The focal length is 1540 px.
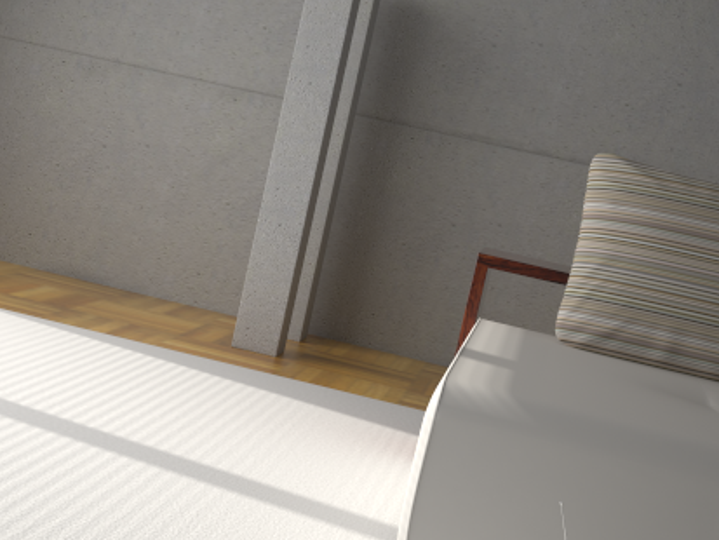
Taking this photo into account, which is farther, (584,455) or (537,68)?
(537,68)

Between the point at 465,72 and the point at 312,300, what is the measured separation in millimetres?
1304

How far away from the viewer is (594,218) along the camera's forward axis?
482 centimetres

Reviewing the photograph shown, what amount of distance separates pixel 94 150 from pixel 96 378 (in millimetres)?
2561

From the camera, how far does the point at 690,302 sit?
4594mm

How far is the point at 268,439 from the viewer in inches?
192

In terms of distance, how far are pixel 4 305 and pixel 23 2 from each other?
193 centimetres

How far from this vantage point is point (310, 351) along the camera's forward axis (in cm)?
696

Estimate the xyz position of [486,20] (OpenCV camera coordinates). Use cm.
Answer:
(60, -118, 730)

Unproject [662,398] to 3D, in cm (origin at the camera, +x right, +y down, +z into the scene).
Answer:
(78, 33, 395)

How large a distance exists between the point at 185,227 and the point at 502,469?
4.36m

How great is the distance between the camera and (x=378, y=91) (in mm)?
7384

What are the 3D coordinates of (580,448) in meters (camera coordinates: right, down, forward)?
(0.48, 0.39, 3.37)

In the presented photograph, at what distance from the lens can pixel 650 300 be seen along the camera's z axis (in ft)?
15.1

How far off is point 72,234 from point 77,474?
3.81 metres

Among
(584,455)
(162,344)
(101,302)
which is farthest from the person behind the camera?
(101,302)

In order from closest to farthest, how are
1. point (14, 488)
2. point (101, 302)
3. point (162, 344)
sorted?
point (14, 488), point (162, 344), point (101, 302)

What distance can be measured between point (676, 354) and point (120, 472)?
66.0 inches

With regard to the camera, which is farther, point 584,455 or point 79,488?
point 79,488

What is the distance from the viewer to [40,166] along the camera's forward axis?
763 centimetres

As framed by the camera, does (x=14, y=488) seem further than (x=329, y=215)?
No

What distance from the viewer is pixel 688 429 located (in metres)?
3.50

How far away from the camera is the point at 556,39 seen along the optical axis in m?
7.26
